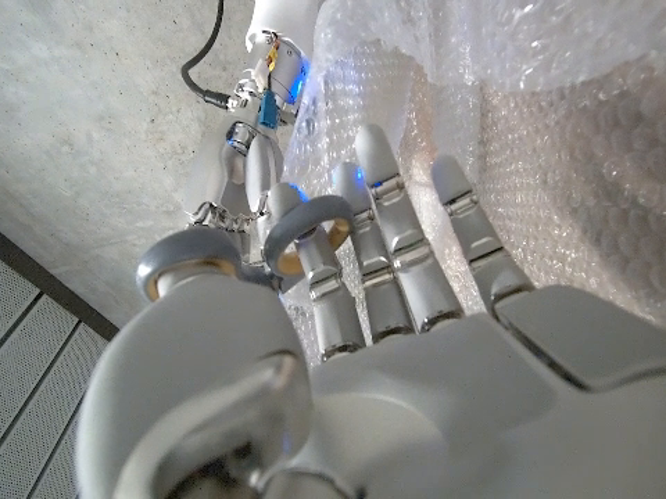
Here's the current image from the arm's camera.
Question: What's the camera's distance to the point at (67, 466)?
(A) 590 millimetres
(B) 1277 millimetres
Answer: (B)

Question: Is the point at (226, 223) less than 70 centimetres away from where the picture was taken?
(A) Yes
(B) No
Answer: (A)

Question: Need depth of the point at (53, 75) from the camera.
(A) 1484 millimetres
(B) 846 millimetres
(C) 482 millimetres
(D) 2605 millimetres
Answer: (B)

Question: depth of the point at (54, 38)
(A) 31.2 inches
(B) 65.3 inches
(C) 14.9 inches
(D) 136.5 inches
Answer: (A)

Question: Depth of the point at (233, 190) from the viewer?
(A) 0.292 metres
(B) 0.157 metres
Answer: (A)

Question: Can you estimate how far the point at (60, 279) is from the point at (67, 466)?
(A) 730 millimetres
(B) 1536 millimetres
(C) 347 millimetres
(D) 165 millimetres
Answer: (A)

